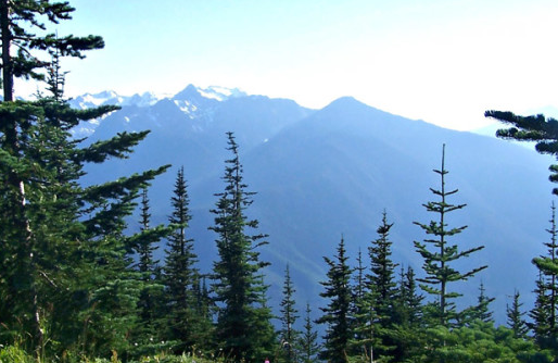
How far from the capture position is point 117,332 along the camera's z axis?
802 cm

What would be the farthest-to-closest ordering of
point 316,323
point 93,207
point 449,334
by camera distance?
1. point 316,323
2. point 93,207
3. point 449,334

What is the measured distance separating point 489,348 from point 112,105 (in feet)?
25.2

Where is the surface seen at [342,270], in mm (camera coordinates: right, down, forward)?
(4004, 5689, 32414)

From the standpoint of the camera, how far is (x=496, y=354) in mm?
4752

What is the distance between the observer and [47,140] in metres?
9.66

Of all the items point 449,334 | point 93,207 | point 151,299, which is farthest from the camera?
point 151,299

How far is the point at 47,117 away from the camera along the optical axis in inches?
356

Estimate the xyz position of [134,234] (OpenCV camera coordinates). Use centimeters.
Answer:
(-287, 104, 970)

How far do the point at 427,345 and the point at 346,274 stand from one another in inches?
758

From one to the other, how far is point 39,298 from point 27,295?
0.20 meters

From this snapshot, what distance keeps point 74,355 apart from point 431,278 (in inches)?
634

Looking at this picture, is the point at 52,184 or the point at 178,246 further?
the point at 178,246

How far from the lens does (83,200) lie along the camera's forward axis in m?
8.98

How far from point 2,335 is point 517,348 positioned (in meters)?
6.26

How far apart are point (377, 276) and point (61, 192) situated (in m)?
30.2

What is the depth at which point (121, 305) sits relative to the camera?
8.79m

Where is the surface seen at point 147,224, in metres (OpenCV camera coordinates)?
(-11.22, 3.65, 41.75)

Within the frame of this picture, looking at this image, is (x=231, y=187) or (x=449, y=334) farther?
(x=231, y=187)

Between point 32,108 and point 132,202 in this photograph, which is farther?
point 132,202

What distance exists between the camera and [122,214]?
9.17 m

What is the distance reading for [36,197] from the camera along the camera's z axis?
8.39 meters

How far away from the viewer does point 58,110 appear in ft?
28.3
